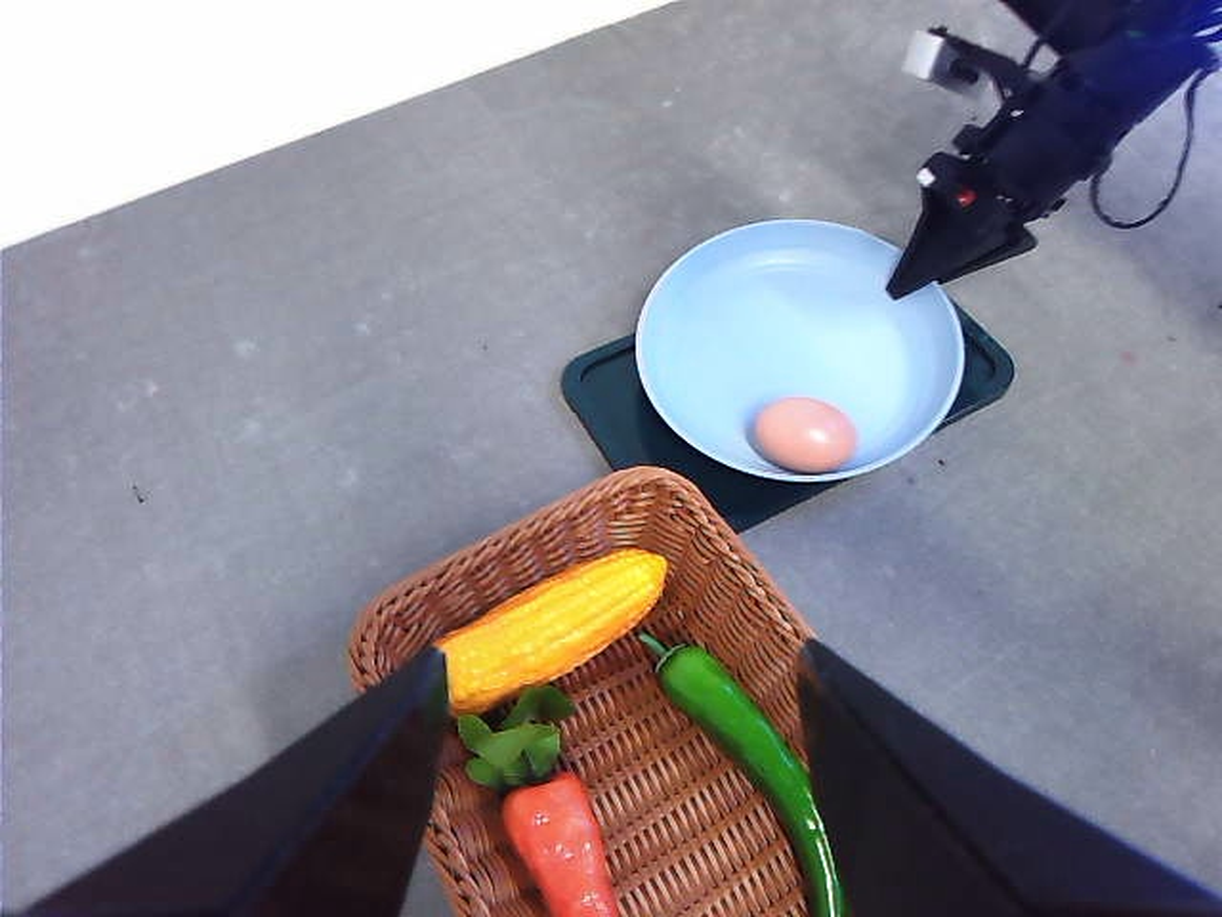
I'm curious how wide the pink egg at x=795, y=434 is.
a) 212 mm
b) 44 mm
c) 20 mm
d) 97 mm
b)
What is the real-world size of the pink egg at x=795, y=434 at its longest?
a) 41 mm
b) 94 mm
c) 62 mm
c)
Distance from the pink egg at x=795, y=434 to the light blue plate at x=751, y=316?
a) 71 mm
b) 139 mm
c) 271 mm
b)
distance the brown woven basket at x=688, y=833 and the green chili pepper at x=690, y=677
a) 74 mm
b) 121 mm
a)
